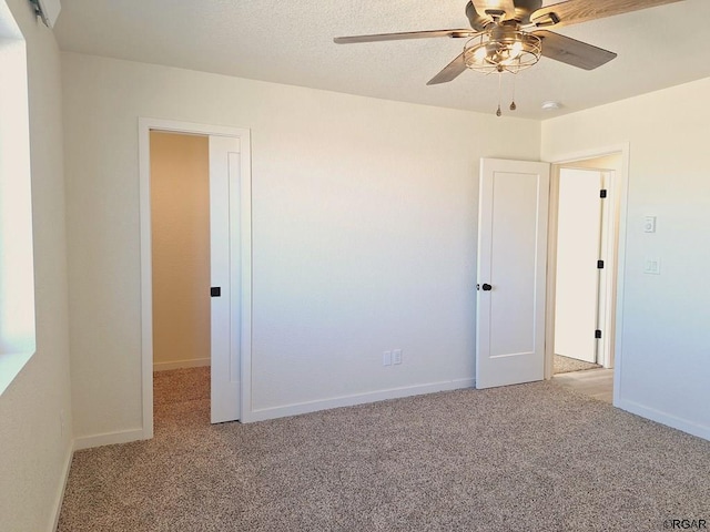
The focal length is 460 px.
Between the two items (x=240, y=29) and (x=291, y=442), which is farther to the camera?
(x=291, y=442)

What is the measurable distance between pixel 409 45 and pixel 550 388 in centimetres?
310

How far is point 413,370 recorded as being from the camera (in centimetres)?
387

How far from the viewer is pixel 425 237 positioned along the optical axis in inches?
152

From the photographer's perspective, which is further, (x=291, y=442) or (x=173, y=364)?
(x=173, y=364)

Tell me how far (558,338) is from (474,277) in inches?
75.1

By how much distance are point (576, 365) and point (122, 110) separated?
4714mm

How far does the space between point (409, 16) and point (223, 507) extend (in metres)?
2.52

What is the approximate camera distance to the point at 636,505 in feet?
7.47

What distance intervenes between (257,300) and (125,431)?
1.17m

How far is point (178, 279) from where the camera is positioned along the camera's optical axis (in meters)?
4.67

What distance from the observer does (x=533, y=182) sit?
13.6ft

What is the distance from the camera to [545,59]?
9.05ft

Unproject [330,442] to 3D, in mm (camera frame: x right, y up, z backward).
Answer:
(-160, -1132, -2951)

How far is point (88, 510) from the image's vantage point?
7.27ft

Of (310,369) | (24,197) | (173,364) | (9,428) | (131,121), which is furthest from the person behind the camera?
(173,364)

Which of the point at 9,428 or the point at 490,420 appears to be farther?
the point at 490,420

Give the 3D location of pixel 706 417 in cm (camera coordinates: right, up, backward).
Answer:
(235, -101, -309)

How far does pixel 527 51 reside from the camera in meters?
1.77

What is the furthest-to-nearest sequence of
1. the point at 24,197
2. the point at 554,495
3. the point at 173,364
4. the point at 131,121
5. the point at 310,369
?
the point at 173,364, the point at 310,369, the point at 131,121, the point at 554,495, the point at 24,197

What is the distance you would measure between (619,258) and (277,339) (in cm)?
271

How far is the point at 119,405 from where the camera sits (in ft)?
9.61

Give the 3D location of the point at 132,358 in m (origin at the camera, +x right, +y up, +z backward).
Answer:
(-1.42, -0.59, -2.95)
